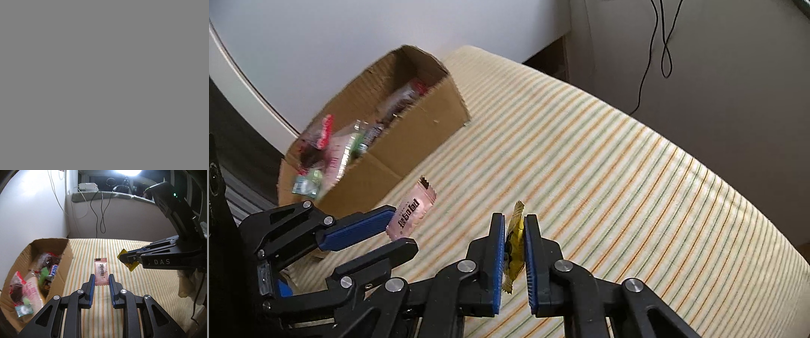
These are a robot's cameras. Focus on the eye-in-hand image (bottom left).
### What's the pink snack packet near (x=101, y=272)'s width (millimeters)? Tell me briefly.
Around 20 mm, I'd say.

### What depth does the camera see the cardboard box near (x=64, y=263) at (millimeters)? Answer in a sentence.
Its depth is about 163 mm.

